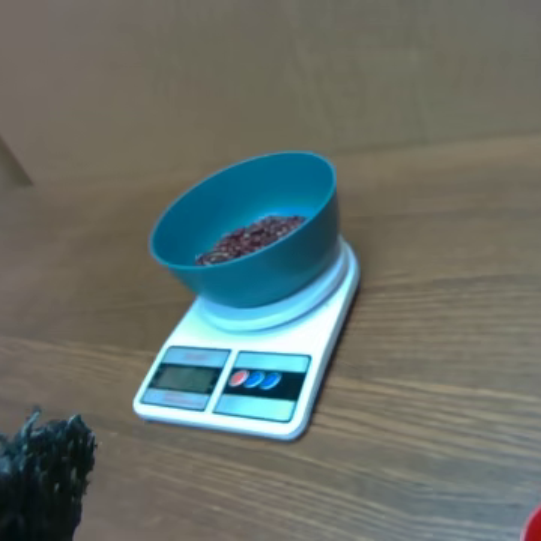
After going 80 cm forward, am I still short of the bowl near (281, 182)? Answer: No.
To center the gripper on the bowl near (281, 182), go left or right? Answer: Left.
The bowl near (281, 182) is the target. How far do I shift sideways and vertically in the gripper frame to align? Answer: Left 5.3 cm, down 5.2 cm.
